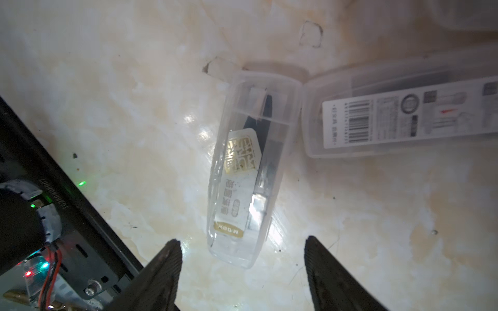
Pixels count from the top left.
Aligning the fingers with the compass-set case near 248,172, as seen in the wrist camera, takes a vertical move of 2.5 cm up.
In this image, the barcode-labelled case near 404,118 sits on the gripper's right.
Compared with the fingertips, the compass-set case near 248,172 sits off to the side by 0.3 cm to the right.
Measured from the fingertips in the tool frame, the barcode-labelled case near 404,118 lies 8.2 cm to the right, 6.1 cm up and 2.4 cm forward.
